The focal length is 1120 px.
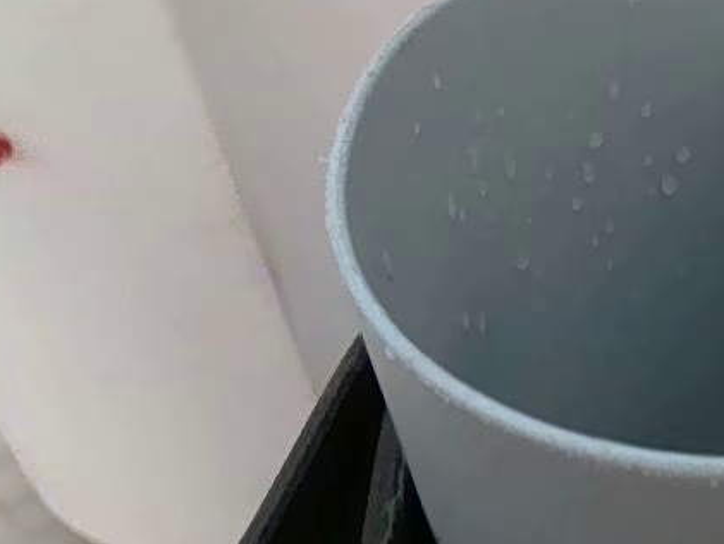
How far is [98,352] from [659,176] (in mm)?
171

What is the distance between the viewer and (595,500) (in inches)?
2.62

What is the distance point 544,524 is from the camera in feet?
0.235

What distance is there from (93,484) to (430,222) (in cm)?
21.1

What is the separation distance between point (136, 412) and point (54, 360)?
0.021 m

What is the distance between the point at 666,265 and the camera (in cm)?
13.2

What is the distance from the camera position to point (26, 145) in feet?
0.792

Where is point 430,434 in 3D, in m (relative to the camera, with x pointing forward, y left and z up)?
(0.078, -0.005, -0.011)

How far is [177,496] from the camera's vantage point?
0.945 feet

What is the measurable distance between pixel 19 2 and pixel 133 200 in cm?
4.1

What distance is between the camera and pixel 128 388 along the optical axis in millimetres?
272

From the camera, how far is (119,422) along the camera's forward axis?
28.0 cm

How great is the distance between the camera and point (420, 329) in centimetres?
10.7

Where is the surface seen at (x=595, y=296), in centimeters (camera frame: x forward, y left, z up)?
(13.0, -2.7, -0.3)

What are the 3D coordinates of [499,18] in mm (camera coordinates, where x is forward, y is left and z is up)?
(111, -13, 24)

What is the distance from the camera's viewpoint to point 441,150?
0.109 m
